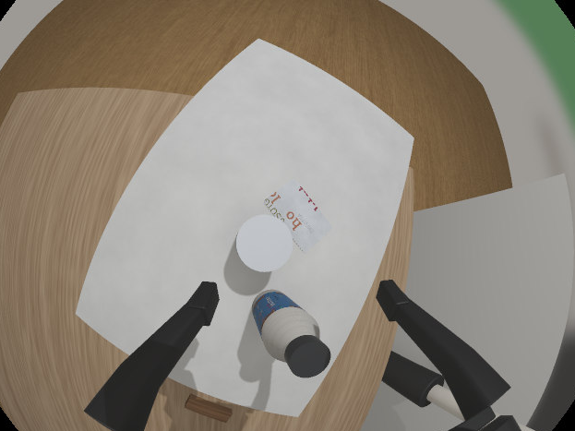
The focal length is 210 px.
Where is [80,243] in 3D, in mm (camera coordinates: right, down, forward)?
(-281, 38, 193)

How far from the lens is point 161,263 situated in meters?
0.225

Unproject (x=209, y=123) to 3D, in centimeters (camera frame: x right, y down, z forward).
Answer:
(-10.7, -12.8, 26.5)

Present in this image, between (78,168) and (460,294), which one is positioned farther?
(460,294)

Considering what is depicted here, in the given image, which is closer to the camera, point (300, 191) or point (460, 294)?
point (300, 191)

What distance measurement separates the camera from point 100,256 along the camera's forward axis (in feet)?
0.658

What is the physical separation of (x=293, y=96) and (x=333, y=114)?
73 mm

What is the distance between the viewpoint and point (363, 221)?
0.999 ft

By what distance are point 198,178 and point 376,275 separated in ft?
0.941

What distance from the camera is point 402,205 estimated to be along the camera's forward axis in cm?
33.2

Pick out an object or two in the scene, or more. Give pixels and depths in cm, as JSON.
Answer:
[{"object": "cylinder", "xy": [264, 243], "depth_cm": 20.3}, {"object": "card", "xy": [298, 214], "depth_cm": 27.8}, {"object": "bottle", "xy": [290, 333], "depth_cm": 14.1}, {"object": "block", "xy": [208, 408], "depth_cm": 19.4}]

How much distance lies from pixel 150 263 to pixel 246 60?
347mm

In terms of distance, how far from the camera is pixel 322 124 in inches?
12.25

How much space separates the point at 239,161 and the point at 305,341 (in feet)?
0.729

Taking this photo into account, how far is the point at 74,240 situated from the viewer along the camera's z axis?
0.190 meters

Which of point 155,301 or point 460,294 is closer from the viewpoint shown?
point 155,301

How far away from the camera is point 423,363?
0.410 metres

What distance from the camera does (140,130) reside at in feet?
0.776
